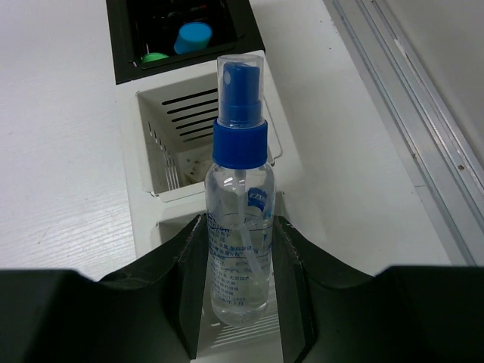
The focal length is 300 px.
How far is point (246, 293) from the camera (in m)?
0.135
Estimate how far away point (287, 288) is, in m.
0.092
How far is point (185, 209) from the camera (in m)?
0.172
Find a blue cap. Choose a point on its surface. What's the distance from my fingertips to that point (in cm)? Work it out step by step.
Where the fingertips would meet: at (239, 222), depth ~ 14.9 cm
Blue cap: at (193, 34), depth ~ 22.3 cm
Forward = object depth - fingertip depth = 22.3 - 14.9 = 7.4 cm
Right of the fingertips ~ -3.4 cm
Down from the fingertips ~ -13.0 cm
Distance = sqrt(forward**2 + right**2 + down**2) = sqrt(7.4**2 + (-3.4)**2 + (-13.0)**2) = 15.3 cm
